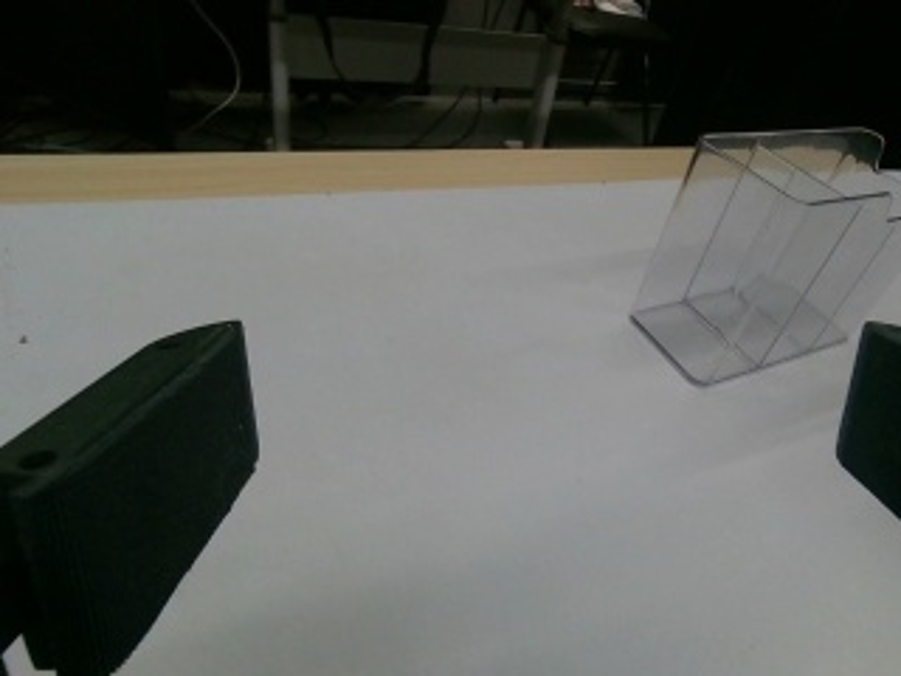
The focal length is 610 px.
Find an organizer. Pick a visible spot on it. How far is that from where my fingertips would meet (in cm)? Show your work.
Where the fingertips would meet: pixel (559, 378), depth ≈ 11.4 cm
Organizer: pixel (795, 229), depth ≈ 23.9 cm
Ahead = object depth − fingertip depth = 23.9 − 11.4 = 12.5 cm
Right of the fingertips ≈ 10.3 cm
Down from the fingertips ≈ -5.0 cm
Distance = √(ahead² + right² + down²) = √(12.5² + 10.3² + (-5.0)²) = 17.0 cm
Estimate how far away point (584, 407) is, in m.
0.273
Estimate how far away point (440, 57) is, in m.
1.571
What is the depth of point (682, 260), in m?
0.288
